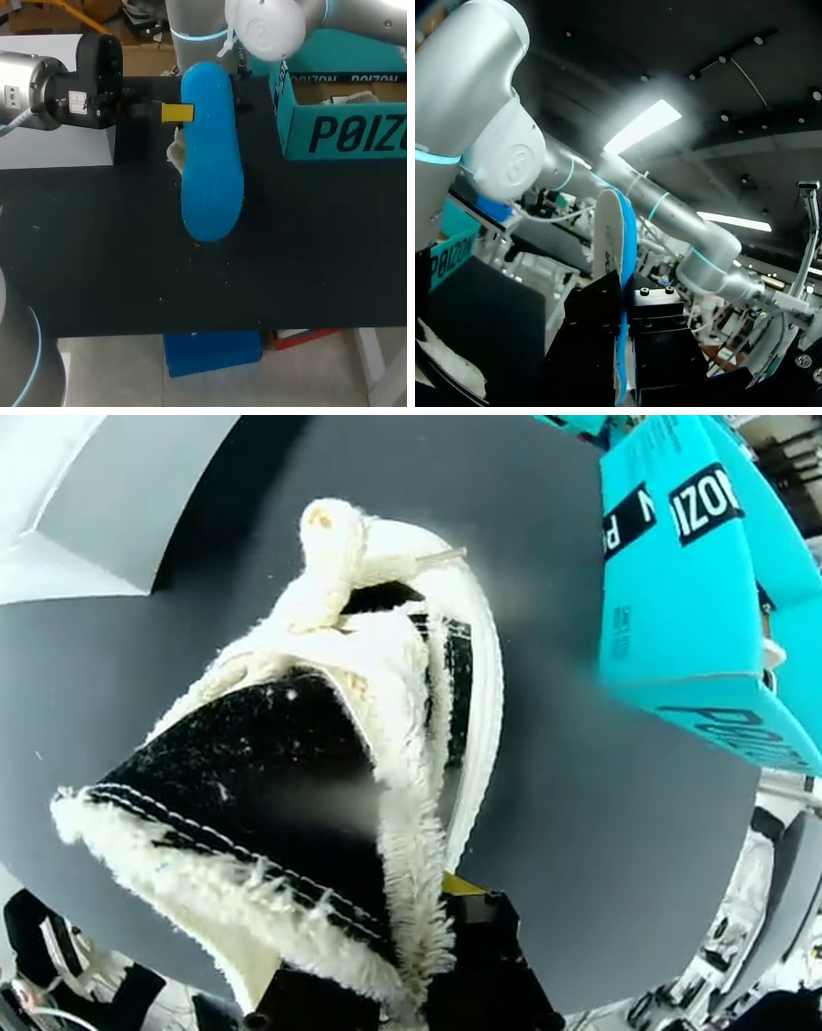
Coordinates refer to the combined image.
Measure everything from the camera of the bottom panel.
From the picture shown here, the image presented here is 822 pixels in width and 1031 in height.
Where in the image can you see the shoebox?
(695, 586)

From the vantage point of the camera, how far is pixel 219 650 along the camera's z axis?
0.22m

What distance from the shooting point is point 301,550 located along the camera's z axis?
223 mm

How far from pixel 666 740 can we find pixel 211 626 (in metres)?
0.42

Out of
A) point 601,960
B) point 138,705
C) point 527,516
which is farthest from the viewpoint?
point 601,960

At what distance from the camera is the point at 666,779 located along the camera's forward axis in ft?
0.89

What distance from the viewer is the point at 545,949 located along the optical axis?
25.8 cm

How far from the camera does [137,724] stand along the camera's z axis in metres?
0.21

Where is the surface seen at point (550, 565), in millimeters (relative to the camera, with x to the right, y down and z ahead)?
(117, -134, 247)

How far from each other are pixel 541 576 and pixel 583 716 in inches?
4.72

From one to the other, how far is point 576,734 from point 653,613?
11.6cm

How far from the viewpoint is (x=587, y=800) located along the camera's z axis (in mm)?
256

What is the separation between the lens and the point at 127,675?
20.5 centimetres

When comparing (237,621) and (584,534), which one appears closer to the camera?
(237,621)

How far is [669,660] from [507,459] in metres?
0.23

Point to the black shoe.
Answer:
[294,777]

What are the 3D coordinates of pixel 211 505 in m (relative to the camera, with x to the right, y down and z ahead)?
(-0.169, -0.190, 0.210)

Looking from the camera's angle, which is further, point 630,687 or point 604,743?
point 604,743

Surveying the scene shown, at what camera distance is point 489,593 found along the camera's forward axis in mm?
241
